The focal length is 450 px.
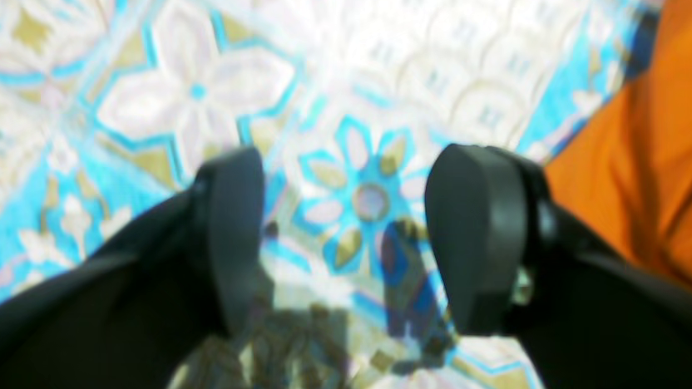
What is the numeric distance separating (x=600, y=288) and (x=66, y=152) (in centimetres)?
20.3

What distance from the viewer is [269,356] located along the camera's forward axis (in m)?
0.181

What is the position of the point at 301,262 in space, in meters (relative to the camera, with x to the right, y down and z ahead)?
(-0.018, 0.028, 0.185)

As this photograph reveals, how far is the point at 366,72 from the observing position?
0.633 ft

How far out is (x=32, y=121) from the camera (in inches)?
7.71

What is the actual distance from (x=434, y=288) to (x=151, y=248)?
0.128 meters

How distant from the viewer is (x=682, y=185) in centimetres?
15.9

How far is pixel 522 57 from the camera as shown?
0.191m

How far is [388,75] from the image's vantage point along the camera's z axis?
0.192m

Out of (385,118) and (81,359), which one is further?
(385,118)

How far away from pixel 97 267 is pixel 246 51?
0.145 metres

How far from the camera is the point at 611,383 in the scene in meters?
0.066

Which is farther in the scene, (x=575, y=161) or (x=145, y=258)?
(x=575, y=161)

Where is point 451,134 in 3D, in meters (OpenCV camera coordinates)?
(0.044, -0.025, 0.188)

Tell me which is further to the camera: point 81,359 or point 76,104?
point 76,104

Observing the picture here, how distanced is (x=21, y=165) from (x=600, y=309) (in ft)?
0.712

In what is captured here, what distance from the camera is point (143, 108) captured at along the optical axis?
7.68 inches

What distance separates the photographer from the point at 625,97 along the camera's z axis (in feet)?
0.580

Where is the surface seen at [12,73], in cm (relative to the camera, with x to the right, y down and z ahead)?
(-14.1, -5.1, 19.9)

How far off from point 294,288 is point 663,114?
0.157 metres
